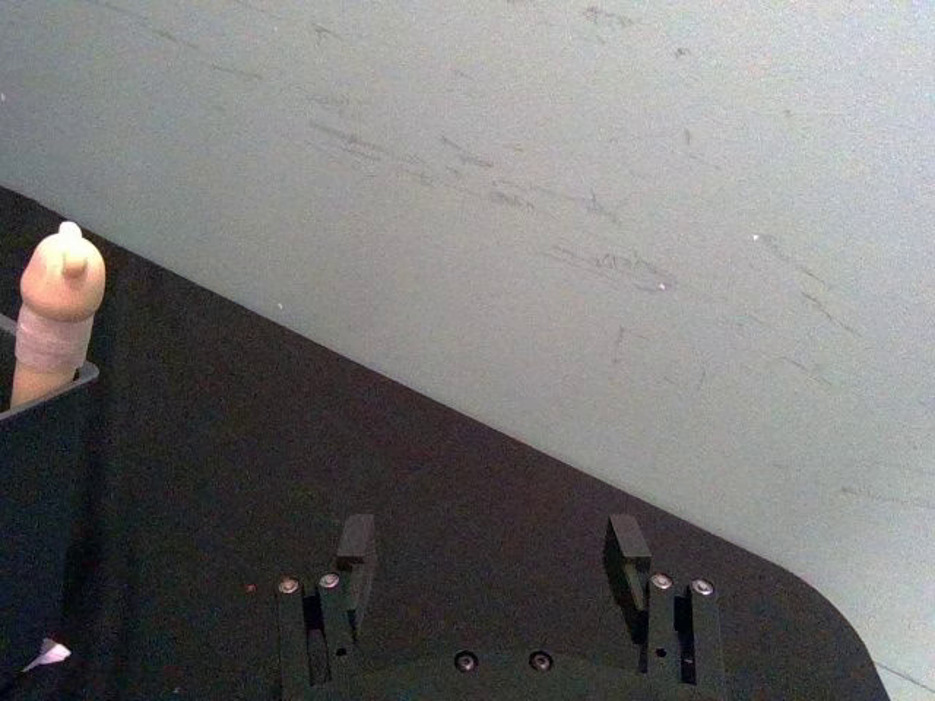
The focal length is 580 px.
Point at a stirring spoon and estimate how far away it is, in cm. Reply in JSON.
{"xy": [57, 301], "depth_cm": 13.8}
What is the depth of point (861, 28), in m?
0.305
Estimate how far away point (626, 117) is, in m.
0.352
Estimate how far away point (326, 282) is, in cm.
45.1
